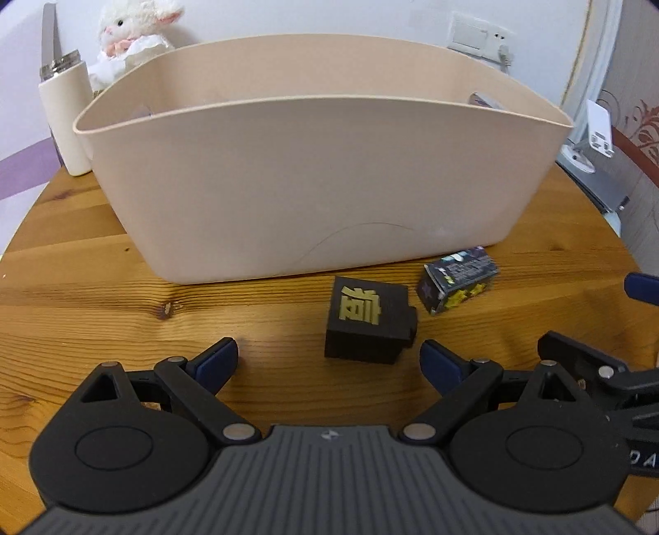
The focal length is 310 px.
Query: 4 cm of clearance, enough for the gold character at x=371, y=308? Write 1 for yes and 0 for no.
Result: 1
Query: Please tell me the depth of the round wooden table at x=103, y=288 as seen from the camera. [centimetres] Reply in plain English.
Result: Somewhere near 17.7 cm.
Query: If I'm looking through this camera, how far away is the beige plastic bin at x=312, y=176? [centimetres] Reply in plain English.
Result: The beige plastic bin at x=312, y=176 sits about 12.4 cm away.
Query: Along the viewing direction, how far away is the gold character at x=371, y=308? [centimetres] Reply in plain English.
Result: 14.6 cm or so.
